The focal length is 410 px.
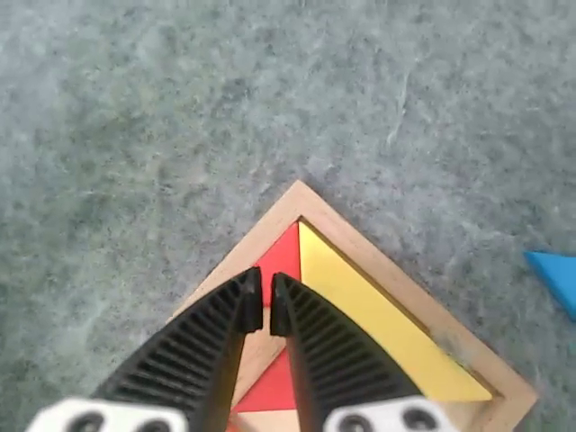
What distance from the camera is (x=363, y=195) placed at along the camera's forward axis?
0.554ft

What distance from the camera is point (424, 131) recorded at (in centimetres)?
17.0

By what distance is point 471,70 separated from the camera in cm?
17.2

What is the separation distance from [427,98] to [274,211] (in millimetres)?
80

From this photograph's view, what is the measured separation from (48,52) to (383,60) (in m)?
0.142

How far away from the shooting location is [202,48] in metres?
0.174

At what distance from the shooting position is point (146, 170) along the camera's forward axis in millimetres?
171

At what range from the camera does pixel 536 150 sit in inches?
6.64

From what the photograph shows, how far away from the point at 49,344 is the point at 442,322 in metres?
0.156

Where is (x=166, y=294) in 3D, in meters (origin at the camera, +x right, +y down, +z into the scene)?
(-0.048, 0.034, 0.167)

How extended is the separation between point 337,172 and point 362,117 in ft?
0.083

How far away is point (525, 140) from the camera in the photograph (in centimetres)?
16.9

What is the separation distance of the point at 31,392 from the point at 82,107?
118mm

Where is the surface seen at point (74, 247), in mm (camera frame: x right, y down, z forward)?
(-86, 15, 169)

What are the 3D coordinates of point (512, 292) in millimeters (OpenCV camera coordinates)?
(92, 33, 165)

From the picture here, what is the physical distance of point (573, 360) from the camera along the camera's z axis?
0.533ft

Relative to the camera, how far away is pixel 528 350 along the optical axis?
0.163 m
